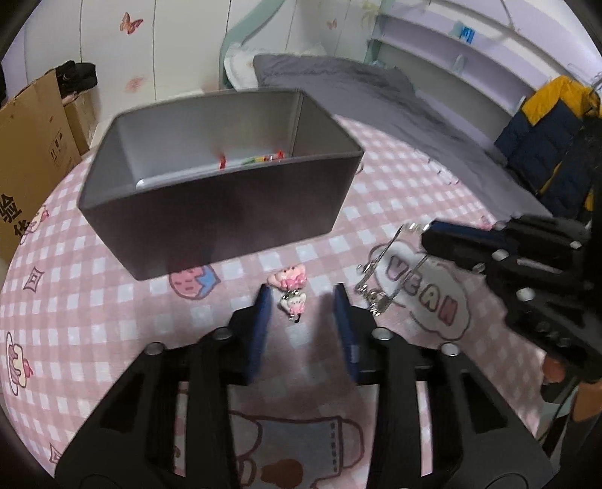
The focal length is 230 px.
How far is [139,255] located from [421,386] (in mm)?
175

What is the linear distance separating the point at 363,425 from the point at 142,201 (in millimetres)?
149

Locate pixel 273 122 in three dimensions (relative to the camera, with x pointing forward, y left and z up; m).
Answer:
(0.173, 0.023, 0.088)

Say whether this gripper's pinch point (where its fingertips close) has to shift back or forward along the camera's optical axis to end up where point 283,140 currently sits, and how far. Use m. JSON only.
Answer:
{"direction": "forward", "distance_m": 0.060}

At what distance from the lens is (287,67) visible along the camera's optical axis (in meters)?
0.92

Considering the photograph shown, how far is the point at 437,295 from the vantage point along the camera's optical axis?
5.69 inches

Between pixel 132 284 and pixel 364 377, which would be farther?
pixel 132 284

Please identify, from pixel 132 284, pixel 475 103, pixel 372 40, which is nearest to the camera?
pixel 132 284

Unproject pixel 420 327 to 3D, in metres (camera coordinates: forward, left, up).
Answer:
(0.128, -0.076, -0.062)

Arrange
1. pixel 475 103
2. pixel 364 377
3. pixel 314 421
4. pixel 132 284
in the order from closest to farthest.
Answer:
pixel 364 377, pixel 314 421, pixel 132 284, pixel 475 103

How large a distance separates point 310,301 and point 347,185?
2.70 inches

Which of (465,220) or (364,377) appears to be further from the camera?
(465,220)

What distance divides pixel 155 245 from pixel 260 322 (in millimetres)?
65

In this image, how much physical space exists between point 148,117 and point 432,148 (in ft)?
2.89

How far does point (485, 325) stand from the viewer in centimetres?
13.2

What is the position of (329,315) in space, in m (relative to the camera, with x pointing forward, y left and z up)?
(0.125, -0.015, -0.047)

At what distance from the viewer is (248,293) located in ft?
0.41

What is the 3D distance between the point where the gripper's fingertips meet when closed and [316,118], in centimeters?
11.4

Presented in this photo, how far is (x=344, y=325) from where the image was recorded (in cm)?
8.9

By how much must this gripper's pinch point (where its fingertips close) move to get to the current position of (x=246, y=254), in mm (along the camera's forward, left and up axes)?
(10, 34, 21)

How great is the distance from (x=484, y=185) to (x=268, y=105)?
868mm

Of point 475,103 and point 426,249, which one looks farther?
point 475,103

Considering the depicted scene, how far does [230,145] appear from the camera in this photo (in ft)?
0.57

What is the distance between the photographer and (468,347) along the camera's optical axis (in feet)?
0.40

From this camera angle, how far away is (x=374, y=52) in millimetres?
1368

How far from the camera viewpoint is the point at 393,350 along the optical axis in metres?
0.07

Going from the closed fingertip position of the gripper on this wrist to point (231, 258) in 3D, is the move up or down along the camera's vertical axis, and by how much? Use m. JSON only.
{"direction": "up", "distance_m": 0.019}
